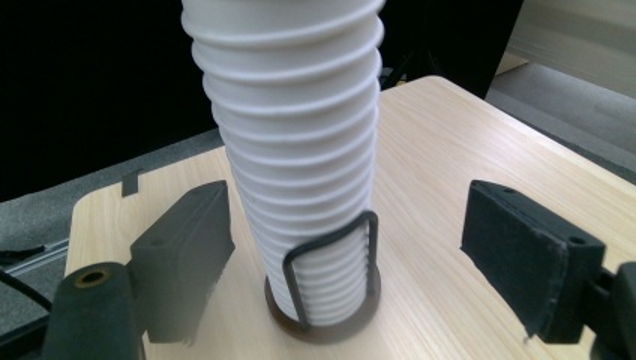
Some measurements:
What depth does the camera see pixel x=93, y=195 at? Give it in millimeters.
440
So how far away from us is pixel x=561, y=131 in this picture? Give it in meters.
1.403
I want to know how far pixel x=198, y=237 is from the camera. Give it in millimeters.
74
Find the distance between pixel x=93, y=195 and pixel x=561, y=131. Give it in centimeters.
168.6
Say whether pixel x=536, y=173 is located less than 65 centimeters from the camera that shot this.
Yes
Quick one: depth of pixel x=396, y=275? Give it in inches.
12.3
